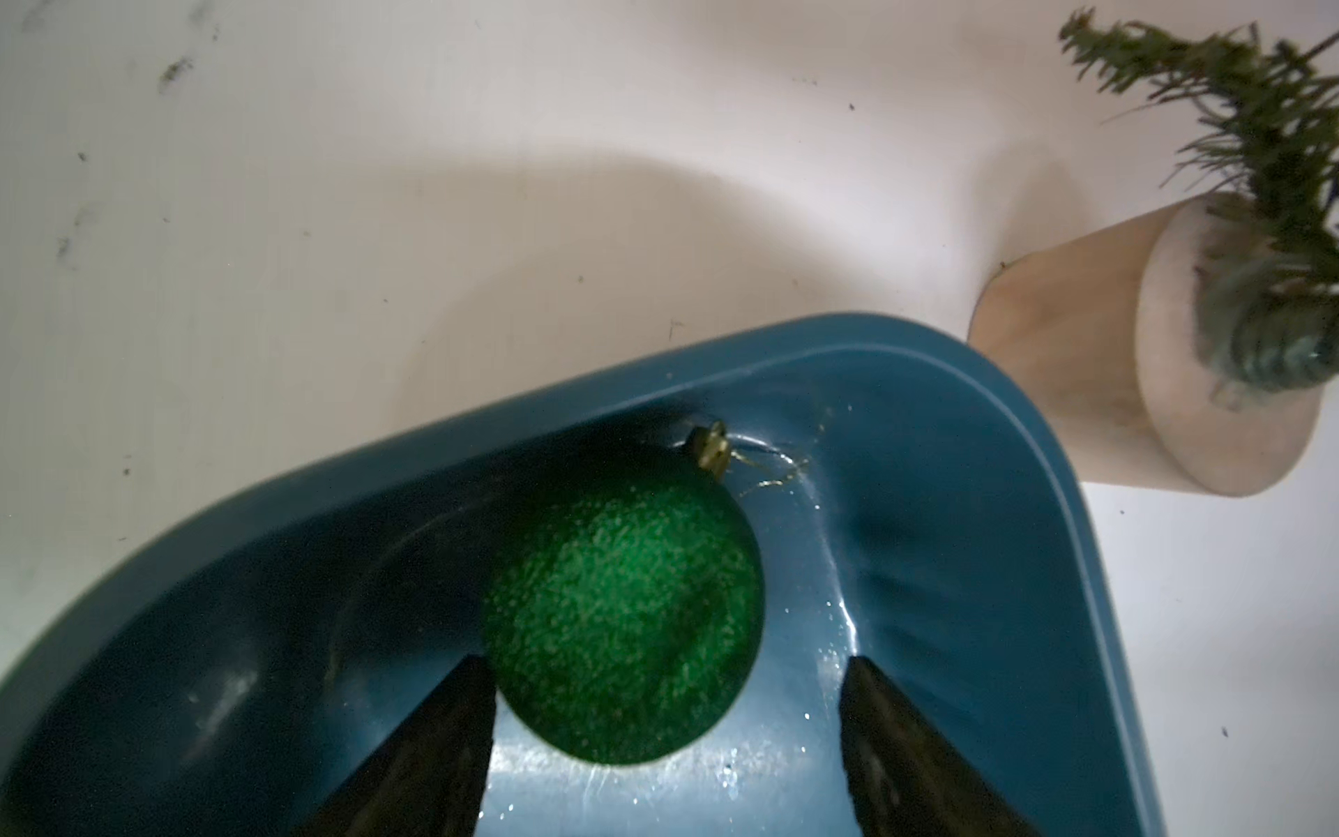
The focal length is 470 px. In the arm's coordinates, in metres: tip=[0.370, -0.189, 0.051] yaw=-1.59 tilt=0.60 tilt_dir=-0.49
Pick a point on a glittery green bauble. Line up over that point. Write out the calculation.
Glittery green bauble: at (623, 623)
Where the gripper would land: (668, 682)
Gap right in the picture ≈ -0.012 m
Gap up in the picture ≈ 0.017 m
Picture right, in the arm's axes = (cos(yaw), sin(yaw)) = (cos(-1.59), sin(-1.59)) = (-0.019, -1.000)
Picture up, in the arm's axes = (-sin(yaw), cos(yaw)) = (1.000, -0.019)
Move = gap right × picture right + gap up × picture up = -0.012 × (-0.019, -1.000) + 0.017 × (1.000, -0.019) = (0.017, 0.012) m
Target = tip + move = (0.370, -0.189) + (0.017, 0.012) = (0.387, -0.177) m
Length of the move = √(0.017² + 0.012²) = 0.021 m
Lined up before moving (within 0.02 m)? 0.021 ≥ 0.02, so no
